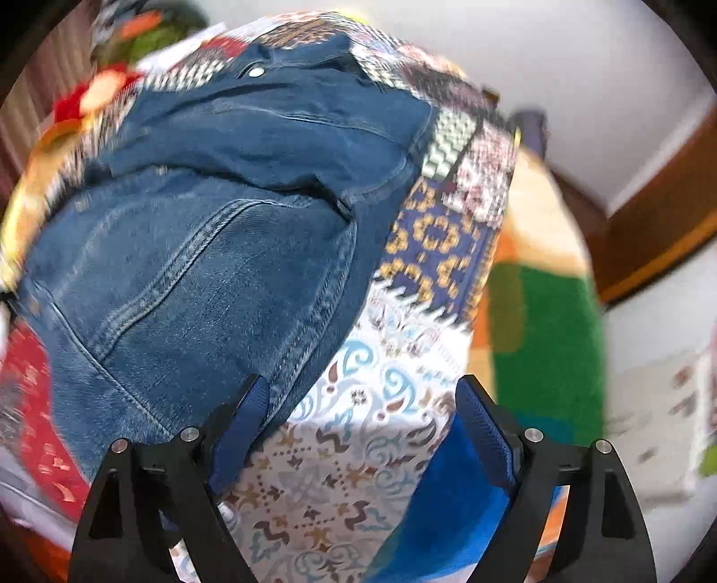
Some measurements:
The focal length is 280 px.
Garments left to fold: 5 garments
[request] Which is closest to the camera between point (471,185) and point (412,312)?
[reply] point (412,312)
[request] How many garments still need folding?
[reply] 5 garments
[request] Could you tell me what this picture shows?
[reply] A black two-fingered gripper is held over a bed with a colourful patchwork cover, where a blue denim garment is spread out.
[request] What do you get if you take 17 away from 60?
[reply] Taking 17 away from 60 leaves 43.
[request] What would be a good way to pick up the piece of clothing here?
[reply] Pinch a fold of the fabric firmly and lift it slowly so it doesn't drag the cover beneath it.
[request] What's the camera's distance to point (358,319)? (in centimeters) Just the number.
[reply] 16.5
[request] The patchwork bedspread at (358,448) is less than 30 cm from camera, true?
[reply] yes
